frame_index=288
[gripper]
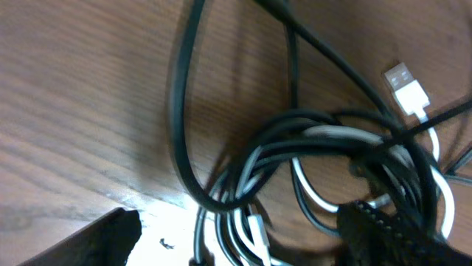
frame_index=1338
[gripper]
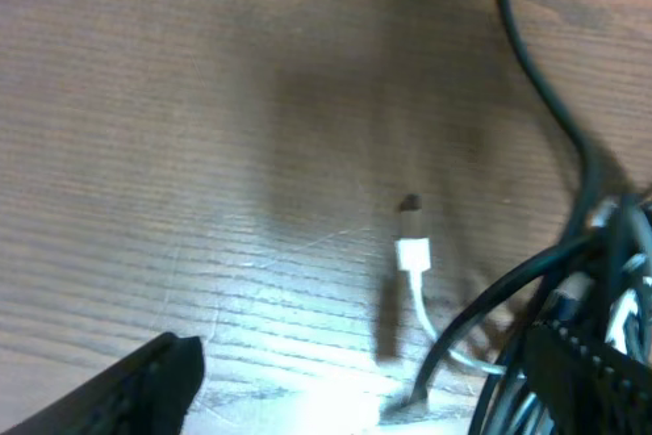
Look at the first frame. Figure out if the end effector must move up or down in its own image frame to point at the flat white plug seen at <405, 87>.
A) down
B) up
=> B
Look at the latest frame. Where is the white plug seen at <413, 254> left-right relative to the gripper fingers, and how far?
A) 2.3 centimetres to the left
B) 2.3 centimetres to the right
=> B
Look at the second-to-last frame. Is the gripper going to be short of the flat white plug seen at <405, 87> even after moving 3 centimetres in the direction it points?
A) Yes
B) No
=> A
